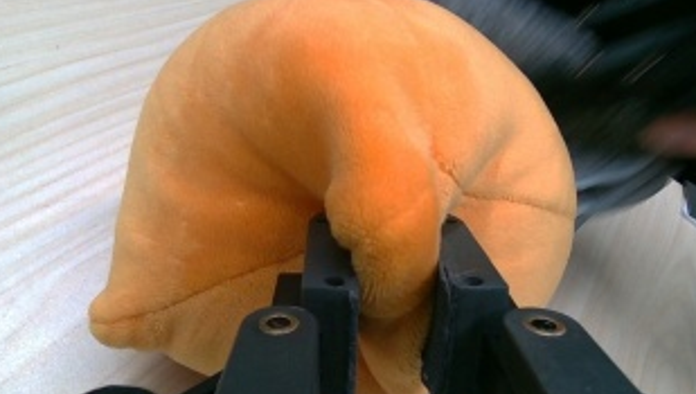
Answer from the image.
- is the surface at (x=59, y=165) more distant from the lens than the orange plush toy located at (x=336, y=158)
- Yep
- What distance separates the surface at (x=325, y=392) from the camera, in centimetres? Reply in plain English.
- The distance between the lens and the surface at (x=325, y=392) is 7.8 centimetres.
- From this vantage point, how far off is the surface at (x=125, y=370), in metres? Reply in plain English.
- From the lens, the surface at (x=125, y=370) is about 0.149 metres away.
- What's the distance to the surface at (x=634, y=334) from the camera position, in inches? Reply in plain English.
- From the lens, the surface at (x=634, y=334) is about 9.5 inches away.
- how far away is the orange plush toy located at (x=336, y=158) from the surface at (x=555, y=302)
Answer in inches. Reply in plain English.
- Straight-line distance, the surface at (x=555, y=302) to the orange plush toy located at (x=336, y=158): 7.7 inches.
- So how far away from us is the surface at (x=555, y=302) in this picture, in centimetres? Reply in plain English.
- The surface at (x=555, y=302) lies at roughly 23.8 centimetres from the camera.
